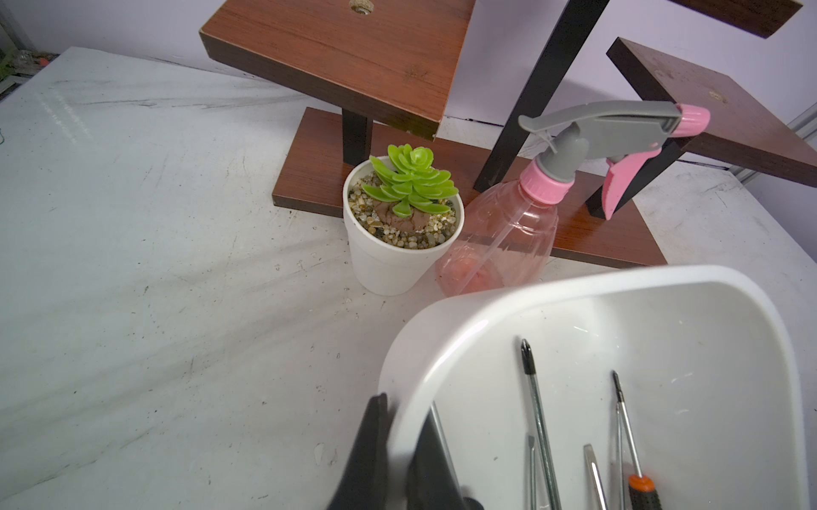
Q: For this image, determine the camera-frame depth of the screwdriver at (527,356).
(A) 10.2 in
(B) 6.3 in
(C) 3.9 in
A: (B)
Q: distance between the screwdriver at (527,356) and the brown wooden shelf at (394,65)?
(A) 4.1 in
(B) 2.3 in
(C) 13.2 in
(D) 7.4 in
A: (D)
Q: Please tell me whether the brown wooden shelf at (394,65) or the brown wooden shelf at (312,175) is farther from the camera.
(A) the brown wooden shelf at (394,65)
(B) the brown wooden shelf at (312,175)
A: (B)
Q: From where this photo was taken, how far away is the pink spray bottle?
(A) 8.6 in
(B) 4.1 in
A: (A)
